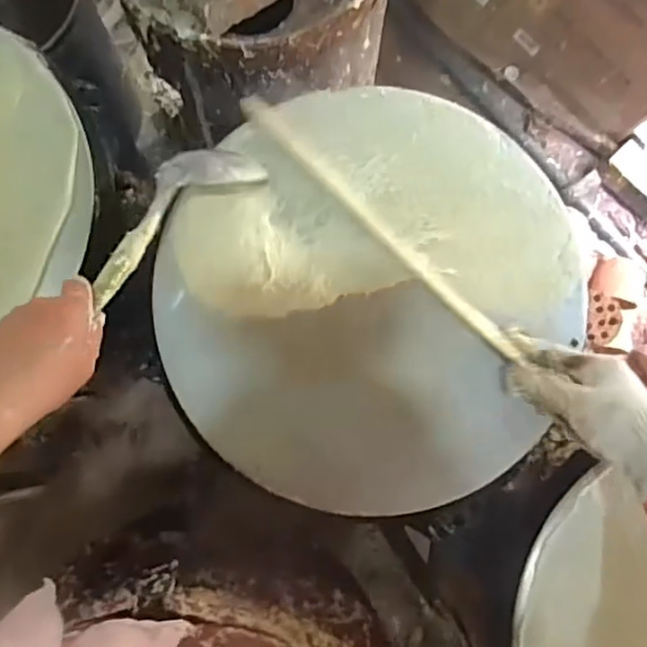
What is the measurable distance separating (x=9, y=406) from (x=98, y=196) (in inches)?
10.30

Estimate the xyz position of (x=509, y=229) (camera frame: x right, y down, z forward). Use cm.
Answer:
(17.3, -8.8, 63.6)

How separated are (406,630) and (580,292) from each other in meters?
0.960

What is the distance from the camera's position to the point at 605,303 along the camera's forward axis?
1211 millimetres

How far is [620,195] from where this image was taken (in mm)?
1508

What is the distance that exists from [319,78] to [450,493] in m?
0.535

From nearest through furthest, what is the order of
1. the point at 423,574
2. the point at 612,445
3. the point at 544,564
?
the point at 612,445, the point at 544,564, the point at 423,574

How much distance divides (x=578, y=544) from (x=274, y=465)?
273mm

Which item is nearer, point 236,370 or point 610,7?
point 236,370

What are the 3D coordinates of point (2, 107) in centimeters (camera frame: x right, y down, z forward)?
(-30.3, -20.4, 63.6)

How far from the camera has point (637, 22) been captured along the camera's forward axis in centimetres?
135.7

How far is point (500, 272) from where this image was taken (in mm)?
630

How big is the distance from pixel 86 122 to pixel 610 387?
52.3 cm

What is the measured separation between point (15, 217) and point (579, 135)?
1.273m

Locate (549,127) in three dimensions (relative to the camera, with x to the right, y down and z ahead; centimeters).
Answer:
(50.4, -43.6, 152.1)

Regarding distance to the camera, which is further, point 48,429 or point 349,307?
point 48,429

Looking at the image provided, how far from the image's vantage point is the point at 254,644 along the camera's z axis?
502 millimetres

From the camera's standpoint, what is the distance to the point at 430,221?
24.77 inches

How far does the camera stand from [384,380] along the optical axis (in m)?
0.627

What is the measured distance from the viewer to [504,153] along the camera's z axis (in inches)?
25.43

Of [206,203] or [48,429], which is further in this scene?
[48,429]

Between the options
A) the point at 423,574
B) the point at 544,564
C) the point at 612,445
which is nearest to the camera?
the point at 612,445

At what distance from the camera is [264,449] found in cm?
60.1
